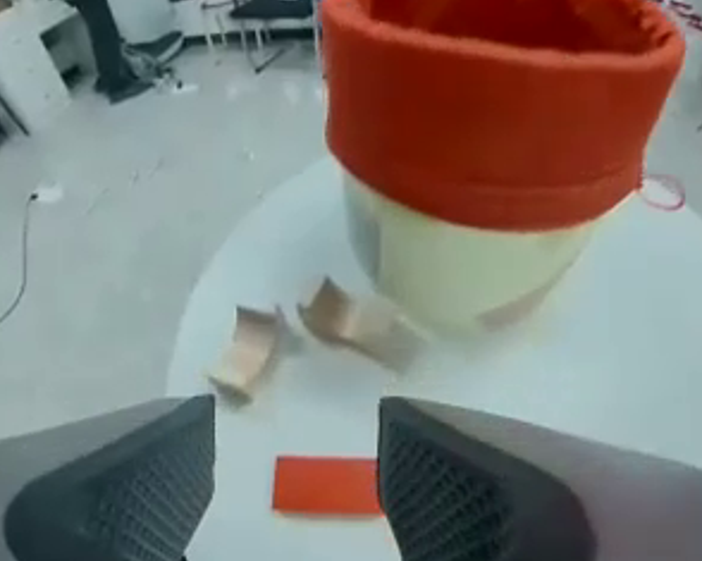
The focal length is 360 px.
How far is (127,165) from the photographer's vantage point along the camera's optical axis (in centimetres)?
138.8

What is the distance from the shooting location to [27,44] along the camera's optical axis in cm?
142.2

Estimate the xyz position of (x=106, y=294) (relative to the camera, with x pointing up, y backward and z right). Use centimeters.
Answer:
(-6.8, -100.2, -77.6)

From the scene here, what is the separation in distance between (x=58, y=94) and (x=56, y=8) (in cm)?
67.4

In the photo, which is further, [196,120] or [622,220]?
[196,120]

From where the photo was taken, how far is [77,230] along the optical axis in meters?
1.166

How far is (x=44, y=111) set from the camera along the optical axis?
1.726 metres

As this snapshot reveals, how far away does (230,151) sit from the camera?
1.399m

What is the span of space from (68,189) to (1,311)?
65.8cm

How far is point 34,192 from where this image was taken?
1319 mm

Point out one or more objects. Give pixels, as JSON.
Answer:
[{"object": "flat red rectangular block", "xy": [328, 485]}, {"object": "round white bench", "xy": [686, 390]}, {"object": "red-rimmed cream container", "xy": [500, 115]}]

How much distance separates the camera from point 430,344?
0.236 meters

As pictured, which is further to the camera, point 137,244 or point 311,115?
point 311,115

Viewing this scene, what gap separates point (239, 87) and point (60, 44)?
192.4 cm

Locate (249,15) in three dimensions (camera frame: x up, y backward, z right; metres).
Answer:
(1.306, -1.435, -0.475)

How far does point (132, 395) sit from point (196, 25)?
2631 millimetres

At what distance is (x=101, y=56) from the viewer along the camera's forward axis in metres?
1.608

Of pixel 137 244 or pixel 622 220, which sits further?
pixel 137 244
